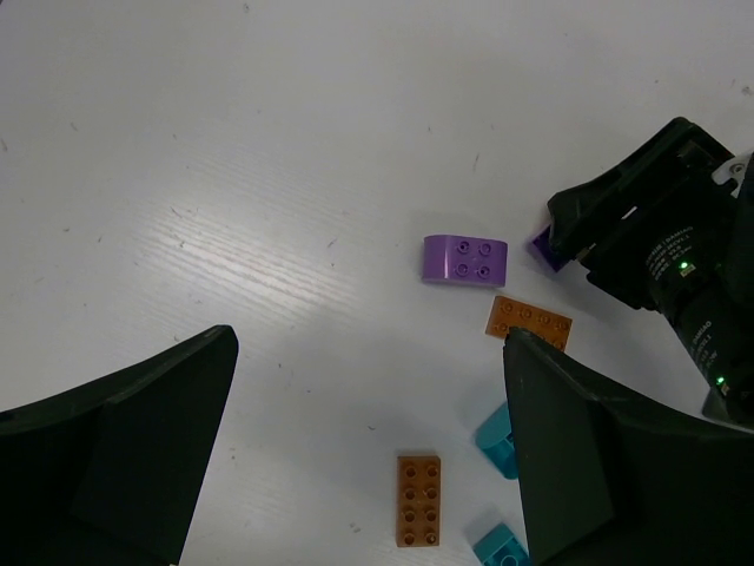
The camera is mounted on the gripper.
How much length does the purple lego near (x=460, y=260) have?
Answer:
approx. 5.7 cm
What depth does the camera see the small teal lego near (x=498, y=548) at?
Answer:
approx. 33.0 cm
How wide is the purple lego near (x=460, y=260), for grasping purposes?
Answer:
approx. 3.3 cm
